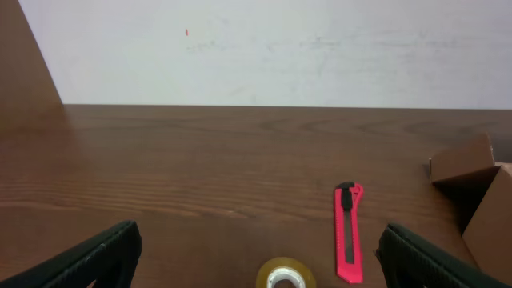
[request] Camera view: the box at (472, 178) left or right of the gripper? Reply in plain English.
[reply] From what I can see, right.
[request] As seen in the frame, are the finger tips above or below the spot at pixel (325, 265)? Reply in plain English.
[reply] In the frame, the finger tips are above the spot at pixel (325, 265).
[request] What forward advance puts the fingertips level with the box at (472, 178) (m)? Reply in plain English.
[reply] 0.176 metres forward.
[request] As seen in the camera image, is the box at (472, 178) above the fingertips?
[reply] Yes.
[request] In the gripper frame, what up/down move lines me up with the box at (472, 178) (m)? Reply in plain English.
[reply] Shift 0.092 metres down.
